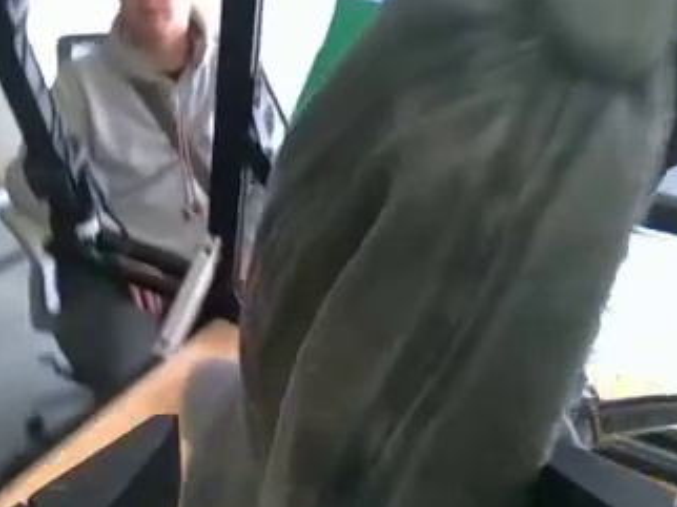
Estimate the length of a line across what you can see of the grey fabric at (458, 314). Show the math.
Physical size ≈ 4.8 cm
Opposite edges: (251, 269), (590, 343)
Apparent size = √((590 − 251)² + (343 − 269)²) = 347 px
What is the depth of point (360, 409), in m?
0.088
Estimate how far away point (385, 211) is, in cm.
8.8
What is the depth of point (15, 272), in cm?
264.2
